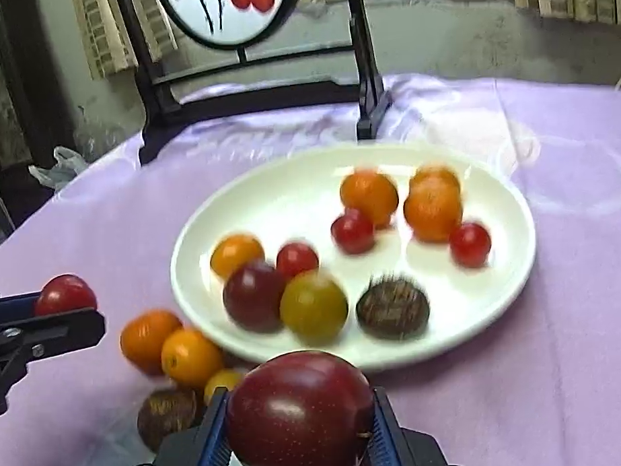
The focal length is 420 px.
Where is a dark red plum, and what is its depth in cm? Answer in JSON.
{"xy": [299, 421], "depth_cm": 9.6}
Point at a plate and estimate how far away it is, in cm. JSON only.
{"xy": [245, 213], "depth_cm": 35.7}
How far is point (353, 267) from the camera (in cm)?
28.8
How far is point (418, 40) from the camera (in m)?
0.920
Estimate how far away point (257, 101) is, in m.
0.541
